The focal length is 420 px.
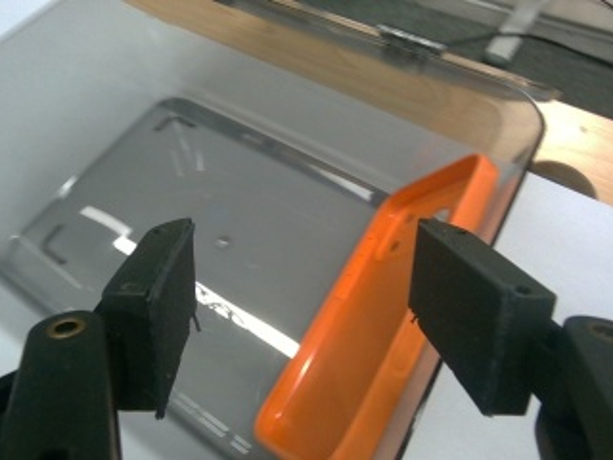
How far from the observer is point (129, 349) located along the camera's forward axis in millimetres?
68

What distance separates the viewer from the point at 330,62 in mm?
326

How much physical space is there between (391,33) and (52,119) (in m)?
0.190

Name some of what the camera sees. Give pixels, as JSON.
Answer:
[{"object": "orange tray", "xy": [359, 336]}]

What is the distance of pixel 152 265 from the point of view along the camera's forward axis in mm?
76

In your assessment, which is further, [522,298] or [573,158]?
[573,158]

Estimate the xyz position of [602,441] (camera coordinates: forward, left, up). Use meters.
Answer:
(0.054, -0.036, -0.026)

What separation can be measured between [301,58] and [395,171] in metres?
0.126

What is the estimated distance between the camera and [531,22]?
1.396 metres

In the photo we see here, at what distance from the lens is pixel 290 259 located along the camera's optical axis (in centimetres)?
24.1

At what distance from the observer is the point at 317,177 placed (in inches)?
10.61

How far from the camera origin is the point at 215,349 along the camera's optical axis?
21.3cm

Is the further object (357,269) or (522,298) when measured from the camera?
(357,269)

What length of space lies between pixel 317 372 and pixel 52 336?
0.500 ft

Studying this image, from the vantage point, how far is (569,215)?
264 mm

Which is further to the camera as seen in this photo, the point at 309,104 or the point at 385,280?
the point at 309,104

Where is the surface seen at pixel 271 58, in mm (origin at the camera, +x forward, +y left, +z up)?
(326, 28, 135)

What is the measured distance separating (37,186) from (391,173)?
0.730ft
